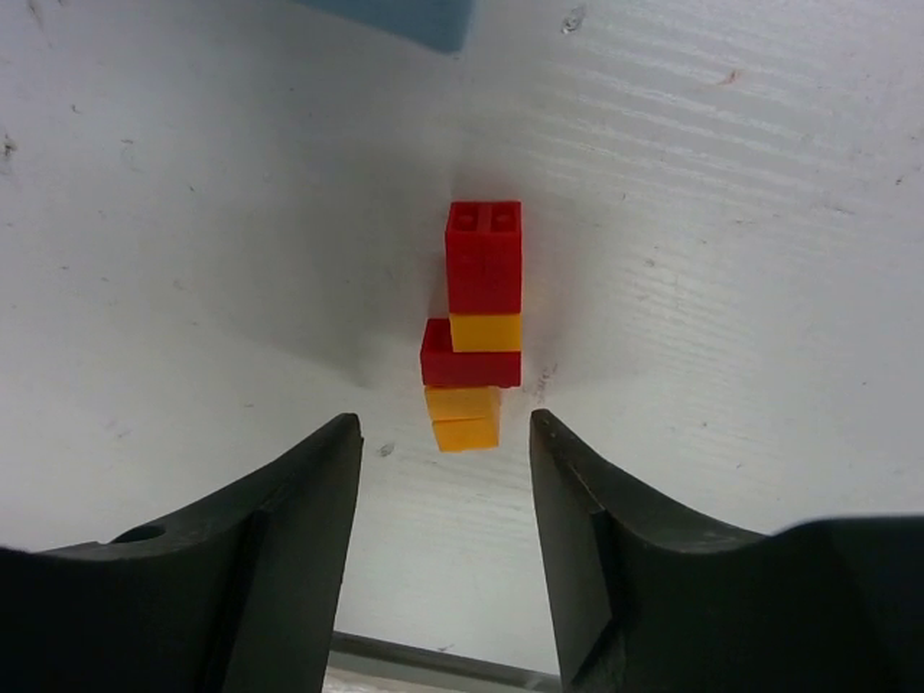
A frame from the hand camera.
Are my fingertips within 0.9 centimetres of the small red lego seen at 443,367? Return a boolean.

False

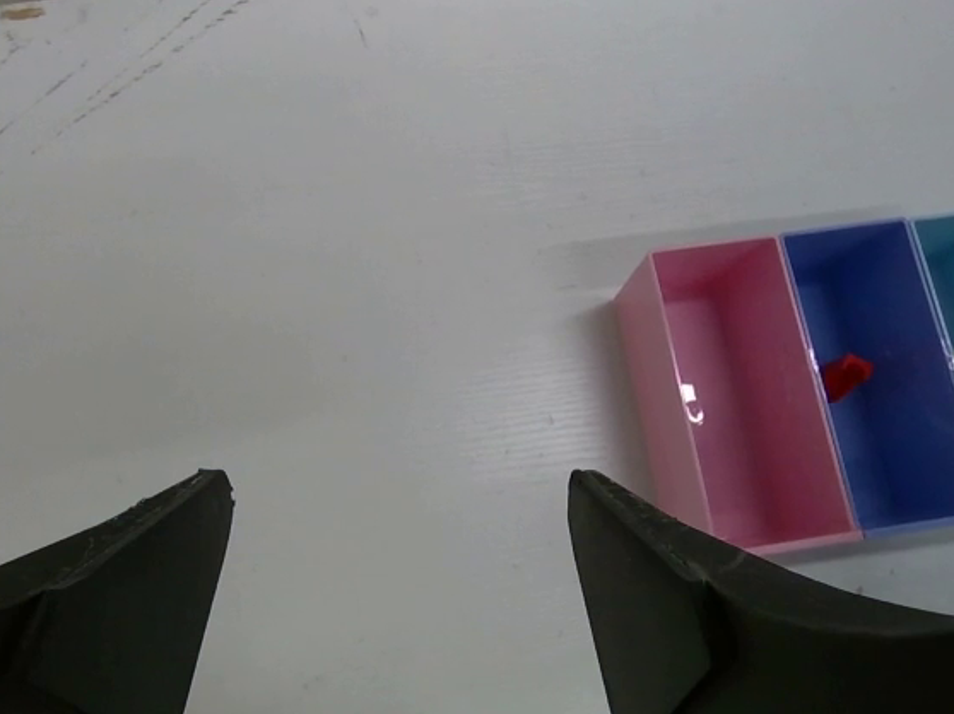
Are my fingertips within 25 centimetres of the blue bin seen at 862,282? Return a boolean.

False

